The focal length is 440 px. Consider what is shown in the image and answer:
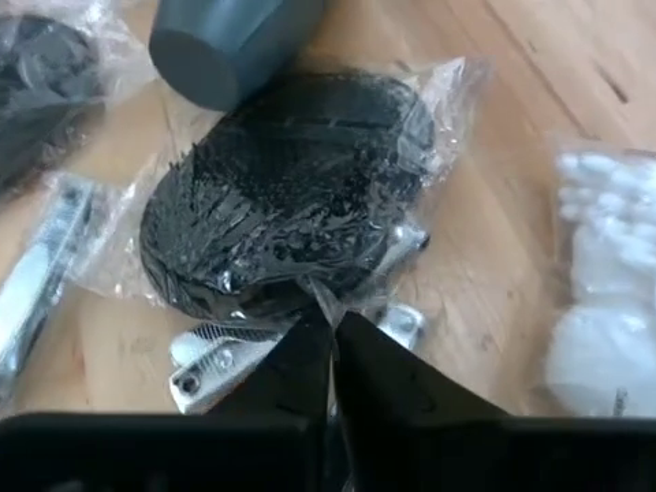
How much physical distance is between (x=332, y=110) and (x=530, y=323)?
81 mm

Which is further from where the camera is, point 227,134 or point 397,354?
point 227,134

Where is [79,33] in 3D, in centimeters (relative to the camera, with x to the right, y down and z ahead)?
(-10.1, -8.7, 17.3)

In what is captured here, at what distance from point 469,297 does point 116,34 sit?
16.4 cm

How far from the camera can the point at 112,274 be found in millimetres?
134

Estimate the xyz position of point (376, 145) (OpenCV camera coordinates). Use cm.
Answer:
(1.3, -2.8, 12.8)

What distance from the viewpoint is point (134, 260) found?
0.444ft

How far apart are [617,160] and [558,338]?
47 mm

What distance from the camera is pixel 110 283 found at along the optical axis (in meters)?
0.133

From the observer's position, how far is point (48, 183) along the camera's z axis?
0.486 ft

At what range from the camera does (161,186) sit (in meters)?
0.128

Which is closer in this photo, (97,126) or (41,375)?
(41,375)

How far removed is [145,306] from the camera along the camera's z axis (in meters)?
0.130

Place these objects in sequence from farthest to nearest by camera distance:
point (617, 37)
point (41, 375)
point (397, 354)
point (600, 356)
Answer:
point (617, 37) → point (41, 375) → point (600, 356) → point (397, 354)

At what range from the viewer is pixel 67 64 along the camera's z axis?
16.2 cm

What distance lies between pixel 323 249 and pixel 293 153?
31 mm

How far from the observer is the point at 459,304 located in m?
0.125
